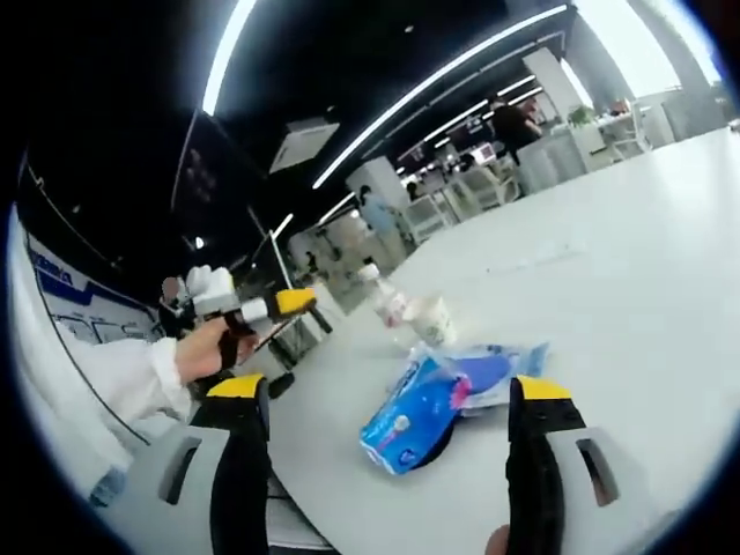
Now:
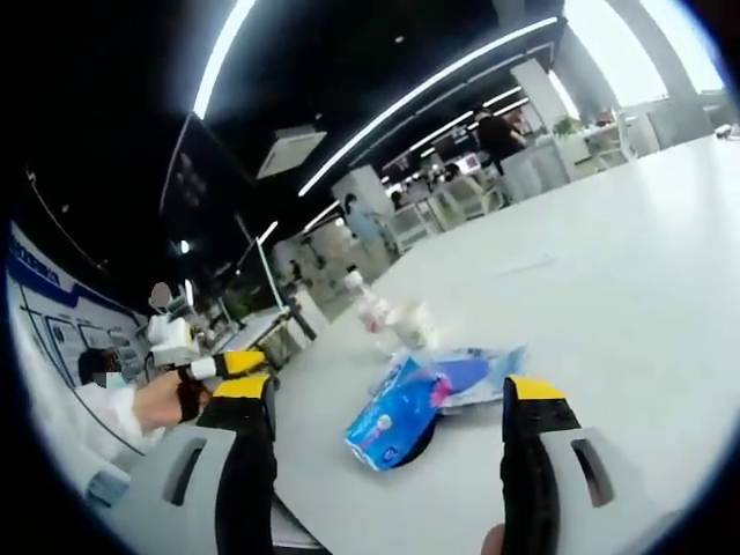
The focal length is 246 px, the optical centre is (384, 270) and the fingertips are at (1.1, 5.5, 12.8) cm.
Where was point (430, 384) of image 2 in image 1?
[450, 384]
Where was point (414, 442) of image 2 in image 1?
[432, 444]
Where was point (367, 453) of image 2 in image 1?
[382, 456]
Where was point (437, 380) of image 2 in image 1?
[457, 380]
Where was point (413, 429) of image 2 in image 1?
[431, 431]
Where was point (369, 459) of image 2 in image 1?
[385, 462]
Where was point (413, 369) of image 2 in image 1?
[432, 368]
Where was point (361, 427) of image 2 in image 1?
[377, 428]
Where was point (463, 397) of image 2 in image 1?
[483, 398]
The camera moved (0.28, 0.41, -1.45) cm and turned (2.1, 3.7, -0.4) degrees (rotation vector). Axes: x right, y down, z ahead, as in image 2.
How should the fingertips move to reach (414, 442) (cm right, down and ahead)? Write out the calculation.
In image 1: (432, 444)
Lens distortion: too large to triangulate
Estimated depth ≈ 21.3 cm
Right of the camera ≈ 3.2 cm
Down from the camera ≈ 18.3 cm
Offset = (right, down, depth) - fingertips = (3.2, 18.3, 21.3) - (1.1, 5.5, 12.8) = (2.1, 12.8, 8.5) cm
Between the fingers? no
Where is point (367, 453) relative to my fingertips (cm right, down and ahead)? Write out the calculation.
In image 1: (382, 456)
Lens distortion: large, but it has little effect on this depth
With the camera's turn undone = (382, 456) rotated by (-2.1, -3.7, 0.4) degrees = (364, 471)
Parallax in y = 471 - 453 = 18 px
Pixels from centre = 471 - 270 = 201 px
Depth = (focal length × move down - pixels from centre × move ahead) / parallax = (246 × 0.41 - 201 × (-1.45)) / 18 = (100.86 - (-291.45)) / 18 = 392.31 / 18 = 21.8 cm
Right of the camera ≈ -1.9 cm
Down from the camera ≈ 20.6 cm
Offset = (right, down, depth) - fingertips = (-1.9, 20.6, 21.8) - (1.1, 5.5, 12.8) = (-3.0, 15.1, 9.0) cm
Between the fingers? no
